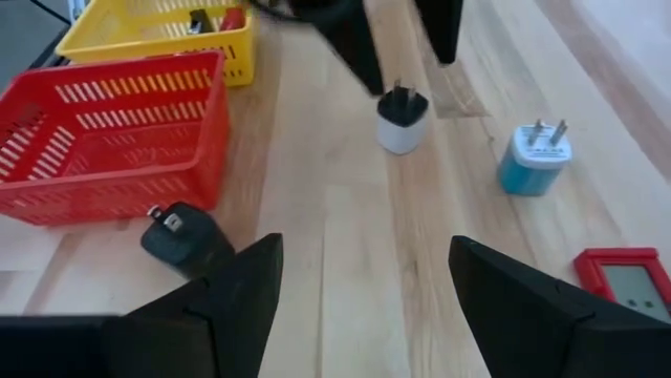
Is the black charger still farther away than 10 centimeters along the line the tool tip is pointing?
no
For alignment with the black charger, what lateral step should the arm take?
Laterally, the black charger lies away from the gripper tips by 9.0 centimeters left.
